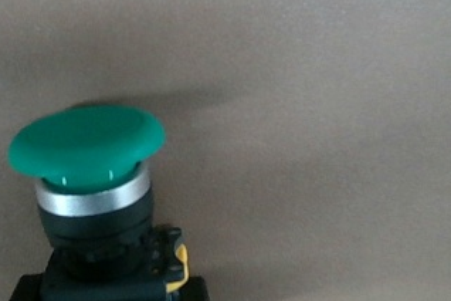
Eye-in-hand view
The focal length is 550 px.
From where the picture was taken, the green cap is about 5in away.
